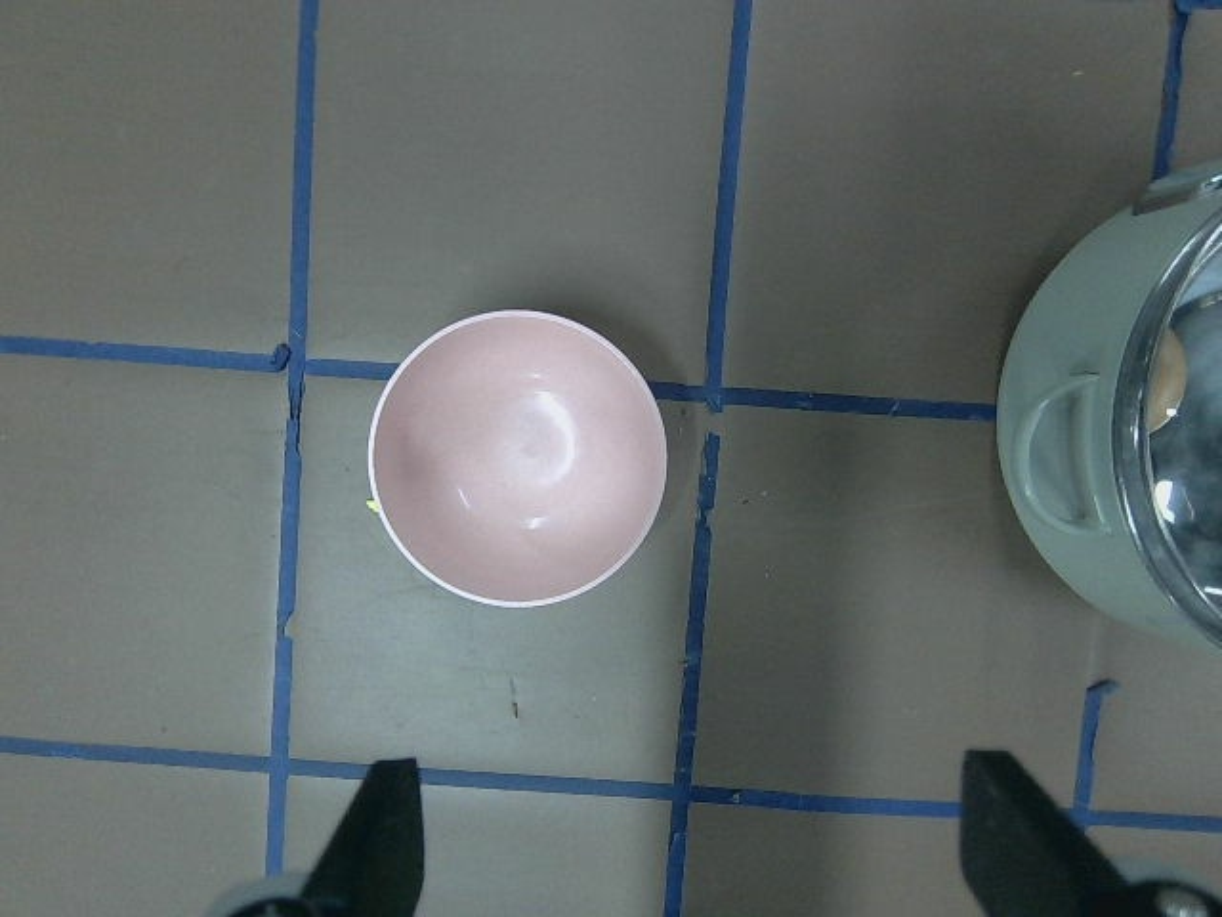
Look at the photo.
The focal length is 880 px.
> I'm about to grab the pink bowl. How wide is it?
0.150 meters
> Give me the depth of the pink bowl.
0.503 meters
